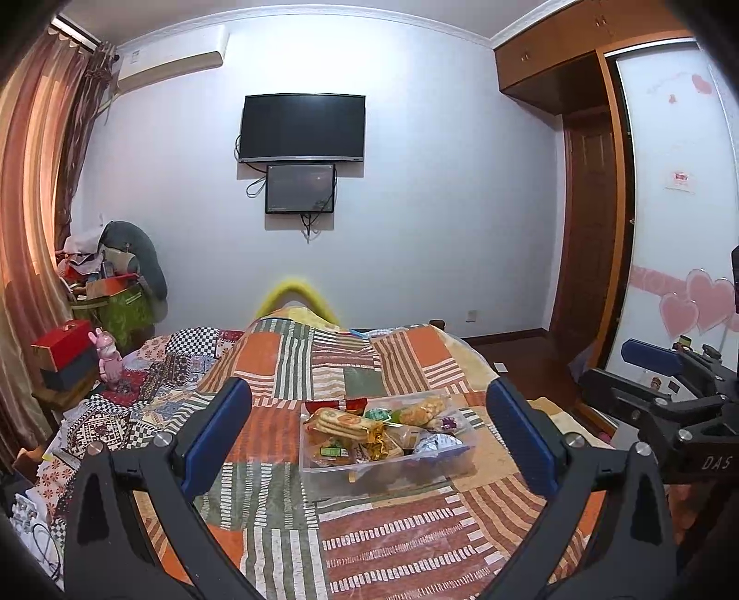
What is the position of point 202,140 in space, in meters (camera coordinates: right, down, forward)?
(-1.023, -0.963, 1.307)

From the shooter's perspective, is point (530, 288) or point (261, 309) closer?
point (261, 309)

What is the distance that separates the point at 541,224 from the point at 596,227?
48.7 cm

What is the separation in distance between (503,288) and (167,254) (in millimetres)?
2397

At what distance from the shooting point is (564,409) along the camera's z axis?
1270 millimetres

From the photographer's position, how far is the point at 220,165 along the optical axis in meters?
1.386

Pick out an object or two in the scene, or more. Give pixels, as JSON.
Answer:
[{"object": "wardrobe", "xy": [665, 208]}, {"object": "patchwork bedspread", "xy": [393, 545]}, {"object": "clear plastic box", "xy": [324, 471]}]

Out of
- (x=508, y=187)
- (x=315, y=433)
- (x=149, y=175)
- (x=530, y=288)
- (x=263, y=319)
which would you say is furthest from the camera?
(x=530, y=288)

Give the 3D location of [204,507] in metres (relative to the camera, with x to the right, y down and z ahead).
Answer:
(-0.244, 0.308, 0.278)

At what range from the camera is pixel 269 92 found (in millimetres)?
1313

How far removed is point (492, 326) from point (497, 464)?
1.925m

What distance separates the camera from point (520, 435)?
7.6 centimetres

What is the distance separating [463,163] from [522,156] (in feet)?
1.936

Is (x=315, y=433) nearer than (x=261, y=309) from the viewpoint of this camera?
Yes

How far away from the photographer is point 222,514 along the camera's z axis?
0.907 ft

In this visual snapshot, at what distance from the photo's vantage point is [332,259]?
5.577 ft

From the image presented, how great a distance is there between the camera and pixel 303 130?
138.3cm

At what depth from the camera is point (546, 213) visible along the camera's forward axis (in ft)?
6.446
